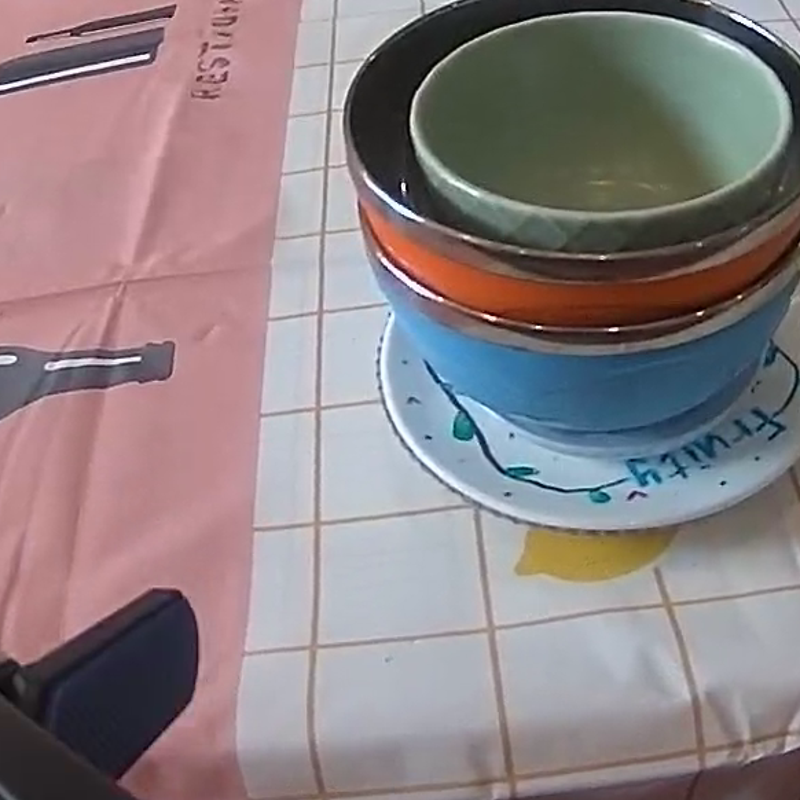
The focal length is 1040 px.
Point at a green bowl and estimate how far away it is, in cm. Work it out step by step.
Pixel: (560, 128)
Endpoints: (411, 131), (789, 131)
Apparent span = 789 - 411 = 378 px
True span ≈ 9.5 cm
Depth = focal length · true span / apparent span = 1040 · 9.5 / 378 = 26.1 cm
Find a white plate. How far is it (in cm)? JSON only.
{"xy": [483, 458], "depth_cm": 30.0}
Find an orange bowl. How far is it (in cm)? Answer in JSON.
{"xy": [483, 290], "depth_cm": 23.3}
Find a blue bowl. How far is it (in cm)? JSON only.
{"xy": [583, 395], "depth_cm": 25.5}
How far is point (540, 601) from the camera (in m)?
0.281
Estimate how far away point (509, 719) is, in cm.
25.5
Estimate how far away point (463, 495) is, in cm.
28.8
